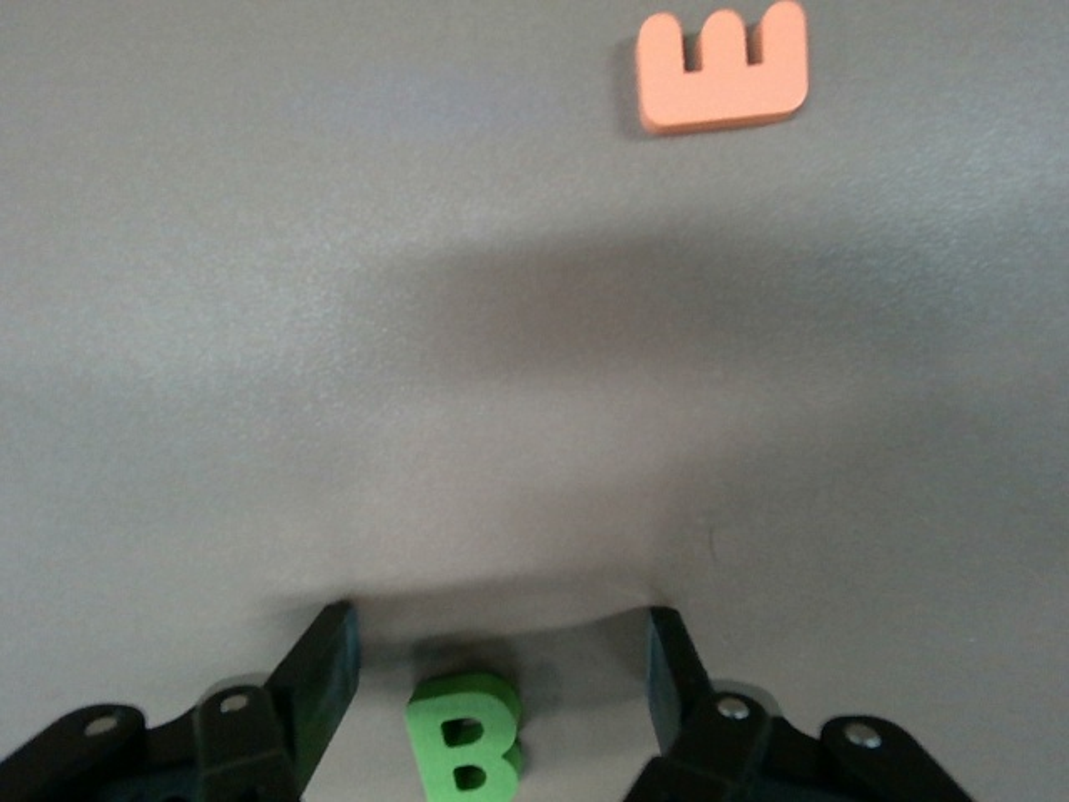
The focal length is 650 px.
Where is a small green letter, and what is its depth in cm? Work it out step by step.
Position in the image: (461, 719)
Edges: (412, 740), (517, 736)
Size in the image = sqrt((517 - 412)^2 + (740 - 736)^2) = 105 px
Physical size: about 2.4 cm
Distance from the camera = focal length * physical size / size in the image = 650 * 2.4 / 105 = 14.9 cm
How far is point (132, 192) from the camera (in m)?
0.14
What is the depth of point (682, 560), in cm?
14.7
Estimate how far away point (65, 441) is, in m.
0.15
